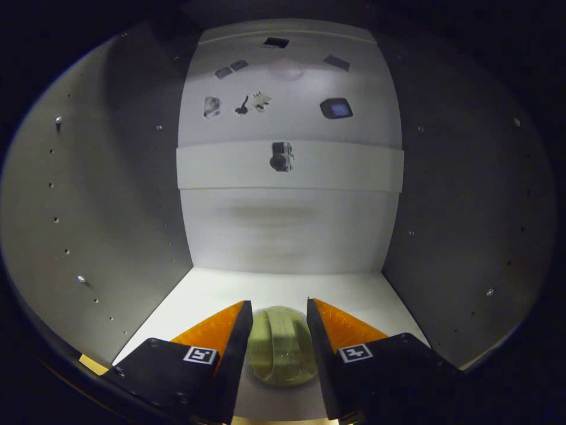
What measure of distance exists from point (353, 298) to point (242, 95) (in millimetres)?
367

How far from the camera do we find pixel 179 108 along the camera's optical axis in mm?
235

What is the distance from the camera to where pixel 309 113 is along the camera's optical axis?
0.756 ft

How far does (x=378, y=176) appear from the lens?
247 millimetres

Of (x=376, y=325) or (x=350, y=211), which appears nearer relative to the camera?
(x=376, y=325)

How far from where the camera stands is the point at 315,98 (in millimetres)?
223

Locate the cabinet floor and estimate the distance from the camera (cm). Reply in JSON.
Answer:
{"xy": [282, 289], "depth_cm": 26.0}

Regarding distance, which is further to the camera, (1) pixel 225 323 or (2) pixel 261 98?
(2) pixel 261 98

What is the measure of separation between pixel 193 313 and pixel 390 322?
9.88 inches

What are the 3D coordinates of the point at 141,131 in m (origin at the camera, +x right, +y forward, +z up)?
(-0.173, 0.170, 0.117)

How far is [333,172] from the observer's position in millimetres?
251

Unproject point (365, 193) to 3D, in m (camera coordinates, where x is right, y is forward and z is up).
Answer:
(0.117, 0.257, 0.031)

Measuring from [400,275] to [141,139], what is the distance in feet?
1.34

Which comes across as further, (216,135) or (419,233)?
(216,135)

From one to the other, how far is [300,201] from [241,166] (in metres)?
0.10

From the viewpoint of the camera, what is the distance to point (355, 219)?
26.9cm

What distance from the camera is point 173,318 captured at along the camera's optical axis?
0.18 m

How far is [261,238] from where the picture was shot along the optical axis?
0.942ft
